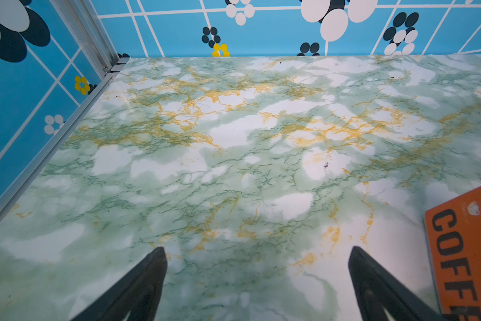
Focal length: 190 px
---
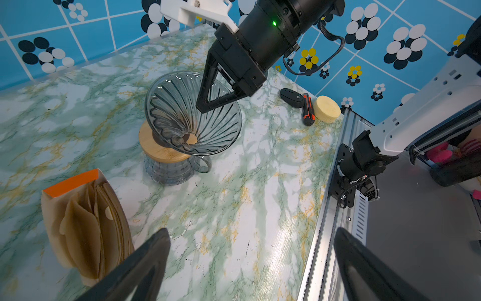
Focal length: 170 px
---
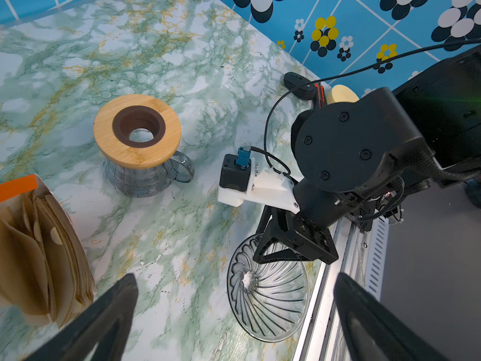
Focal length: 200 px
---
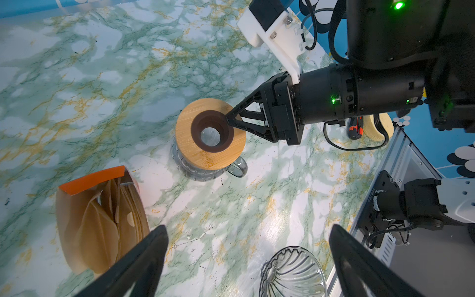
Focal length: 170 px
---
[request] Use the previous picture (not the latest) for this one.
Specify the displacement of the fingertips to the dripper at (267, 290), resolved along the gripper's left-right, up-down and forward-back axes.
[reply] Move the gripper 2.0 in to the right, 7.9 in down and 5.1 in forward.
